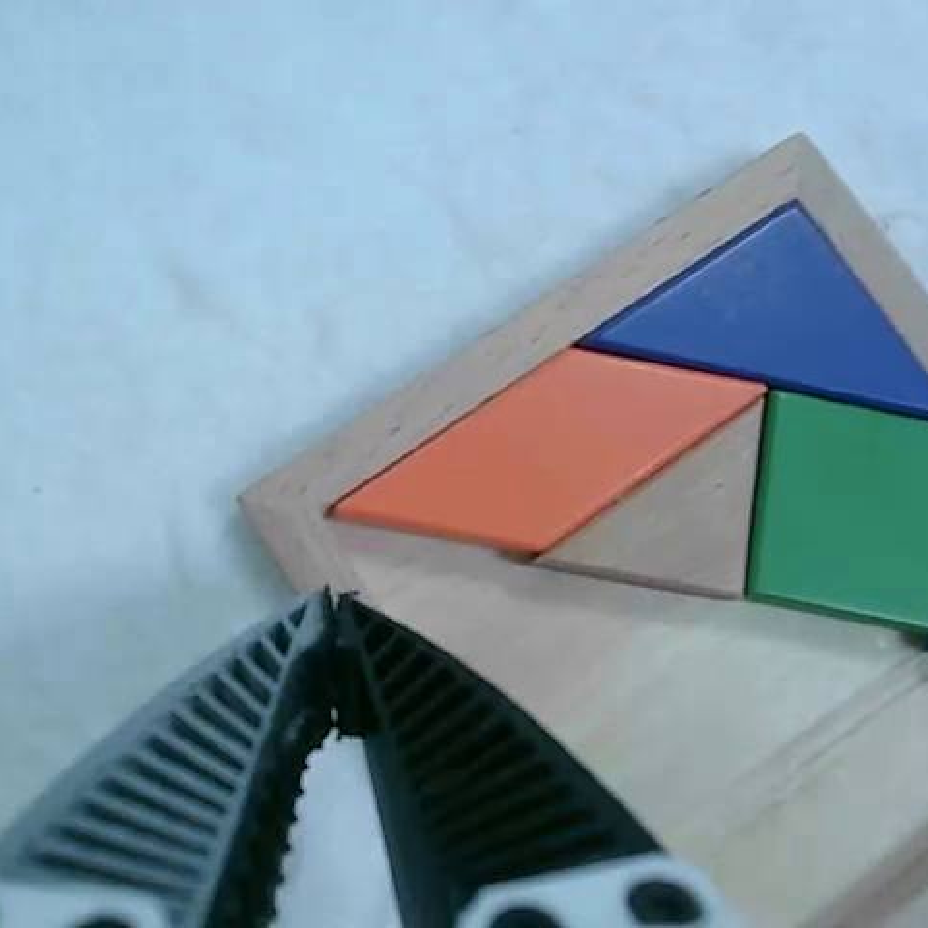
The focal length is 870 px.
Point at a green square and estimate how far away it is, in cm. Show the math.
Position in the image: (859, 507)
Edges: (849, 615), (872, 409)
Apparent size = √((872 - 849)² + (615 - 409)²) = 207 px
Real size ≈ 3.4 cm
Distance = focal length · real size / apparent size = 870 · 3.4 / 207 = 14.3 cm
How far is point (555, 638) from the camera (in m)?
0.145
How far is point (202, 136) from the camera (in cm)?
15.8
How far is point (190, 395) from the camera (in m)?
0.150
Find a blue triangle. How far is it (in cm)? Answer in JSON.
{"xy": [774, 310], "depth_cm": 14.9}
